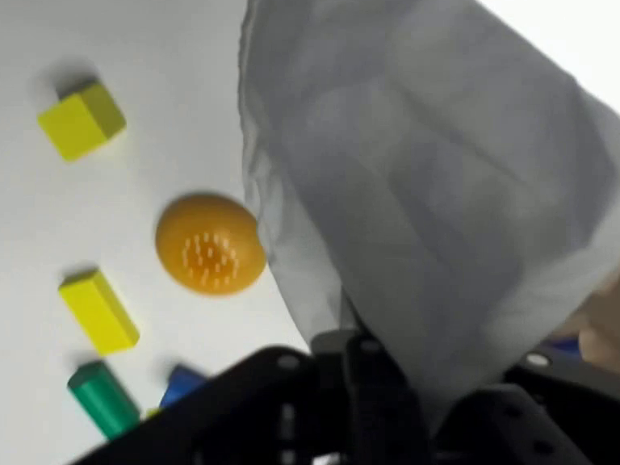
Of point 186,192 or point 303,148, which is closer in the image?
point 303,148

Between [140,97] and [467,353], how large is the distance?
27.0 cm

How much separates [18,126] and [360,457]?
33.6cm

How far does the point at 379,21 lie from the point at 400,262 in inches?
2.27

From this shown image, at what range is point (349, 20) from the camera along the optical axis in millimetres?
144

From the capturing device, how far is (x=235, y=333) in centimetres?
40.4

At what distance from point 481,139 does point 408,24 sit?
0.034 m

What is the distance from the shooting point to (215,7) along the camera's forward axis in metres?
0.306

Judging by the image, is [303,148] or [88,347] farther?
[88,347]

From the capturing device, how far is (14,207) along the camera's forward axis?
0.377 metres

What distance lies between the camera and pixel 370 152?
0.437ft

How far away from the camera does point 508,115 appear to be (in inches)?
4.94

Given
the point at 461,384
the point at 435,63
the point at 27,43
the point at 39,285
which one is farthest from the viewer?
the point at 39,285

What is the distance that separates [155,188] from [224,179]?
0.146 feet

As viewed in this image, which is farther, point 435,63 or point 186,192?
point 186,192

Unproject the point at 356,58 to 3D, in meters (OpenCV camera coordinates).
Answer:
(0.010, -0.040, 0.140)

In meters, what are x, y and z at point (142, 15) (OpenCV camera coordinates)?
(-0.089, -0.115, 0.311)

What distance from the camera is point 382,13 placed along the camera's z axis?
0.142m

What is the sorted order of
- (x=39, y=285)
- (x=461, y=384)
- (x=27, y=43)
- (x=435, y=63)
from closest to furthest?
1. (x=461, y=384)
2. (x=435, y=63)
3. (x=27, y=43)
4. (x=39, y=285)

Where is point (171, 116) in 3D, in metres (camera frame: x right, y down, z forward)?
(-0.079, -0.066, 0.336)

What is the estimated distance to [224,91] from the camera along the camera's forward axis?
1.068 ft

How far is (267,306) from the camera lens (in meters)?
0.389

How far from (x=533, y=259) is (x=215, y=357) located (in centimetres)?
33.2
